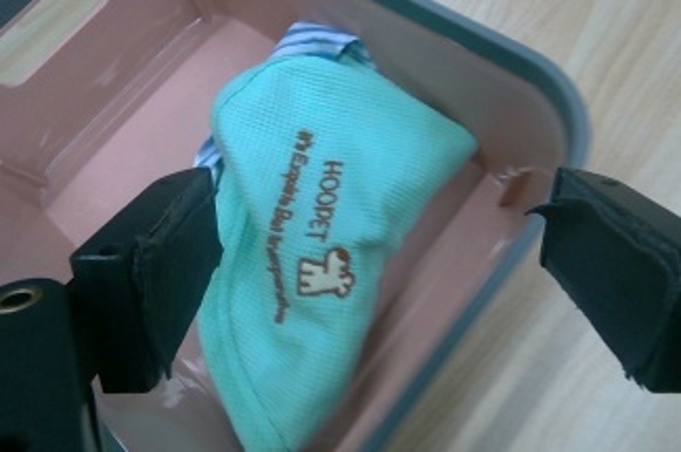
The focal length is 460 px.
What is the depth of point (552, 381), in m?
0.201
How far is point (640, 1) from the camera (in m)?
0.261
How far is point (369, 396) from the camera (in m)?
0.213
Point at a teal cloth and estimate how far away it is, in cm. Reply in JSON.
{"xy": [342, 153], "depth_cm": 21.0}
